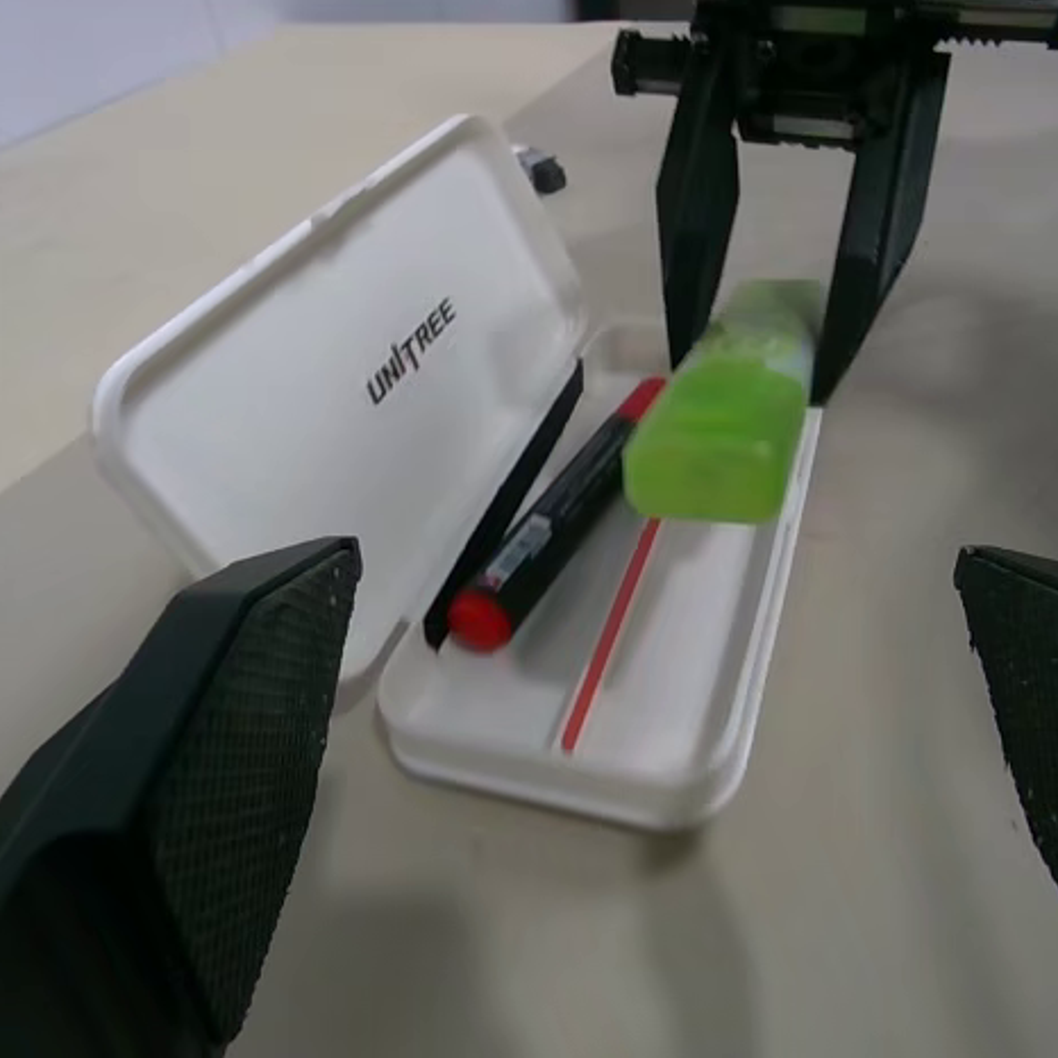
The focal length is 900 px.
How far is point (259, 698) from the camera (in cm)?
7.5
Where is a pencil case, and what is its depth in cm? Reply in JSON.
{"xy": [739, 675], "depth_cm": 20.2}
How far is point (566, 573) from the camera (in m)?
0.249
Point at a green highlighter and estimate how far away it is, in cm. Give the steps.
Location: (727, 412)
Opposite edges: (668, 382), (804, 417)
Apparent size = √((804 − 668)² + (417 − 382)²) = 140 px
True size ≈ 2.8 cm
Distance from the camera = focal length × true size ÷ apparent size = 900 × 2.8 ÷ 140 = 18.0 cm
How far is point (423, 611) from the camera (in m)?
0.224
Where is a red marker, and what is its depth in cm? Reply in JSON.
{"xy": [550, 521], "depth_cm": 24.4}
